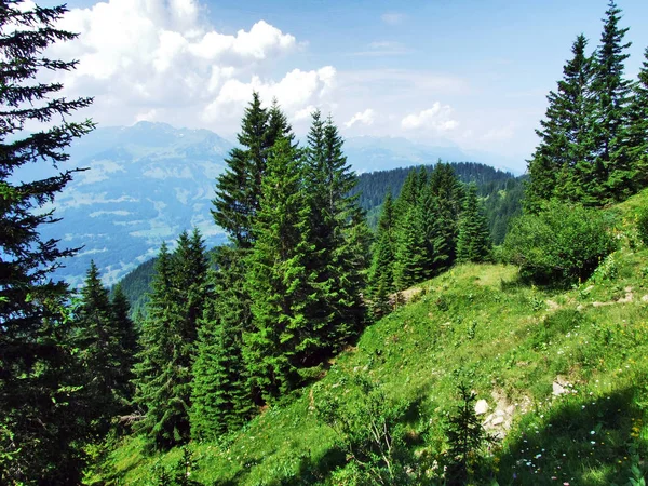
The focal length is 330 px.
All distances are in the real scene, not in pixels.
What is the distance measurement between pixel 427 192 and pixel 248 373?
1679 inches

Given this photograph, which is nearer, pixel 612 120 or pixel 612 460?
pixel 612 460

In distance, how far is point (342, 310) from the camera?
22.8 metres

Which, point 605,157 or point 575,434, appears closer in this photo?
point 575,434

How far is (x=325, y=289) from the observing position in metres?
19.9

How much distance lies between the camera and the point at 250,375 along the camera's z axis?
68.8 feet

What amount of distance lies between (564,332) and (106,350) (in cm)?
3770

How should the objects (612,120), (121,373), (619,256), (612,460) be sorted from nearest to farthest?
(612,460)
(619,256)
(612,120)
(121,373)

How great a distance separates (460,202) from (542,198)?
2186 cm

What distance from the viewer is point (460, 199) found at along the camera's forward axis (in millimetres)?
60188

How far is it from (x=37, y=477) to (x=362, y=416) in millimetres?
7330

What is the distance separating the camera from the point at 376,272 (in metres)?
44.6

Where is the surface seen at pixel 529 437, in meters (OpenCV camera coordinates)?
(3.80, 3.60, 6.16)

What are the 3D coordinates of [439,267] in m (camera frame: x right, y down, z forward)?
(16.49, 3.48, 47.81)

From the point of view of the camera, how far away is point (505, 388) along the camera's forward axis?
8.64 metres

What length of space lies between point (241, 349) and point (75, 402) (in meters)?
13.9

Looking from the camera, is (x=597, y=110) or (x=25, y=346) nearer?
(x=25, y=346)

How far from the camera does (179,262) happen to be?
29.0m

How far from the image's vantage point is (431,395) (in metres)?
10.8

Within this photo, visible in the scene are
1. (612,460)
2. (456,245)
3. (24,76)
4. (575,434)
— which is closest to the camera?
(612,460)

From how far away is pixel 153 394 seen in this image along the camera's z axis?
26.0m

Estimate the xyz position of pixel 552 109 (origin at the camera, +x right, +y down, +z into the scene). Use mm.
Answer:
(25537, -14912, 37281)

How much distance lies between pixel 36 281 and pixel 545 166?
46428 millimetres
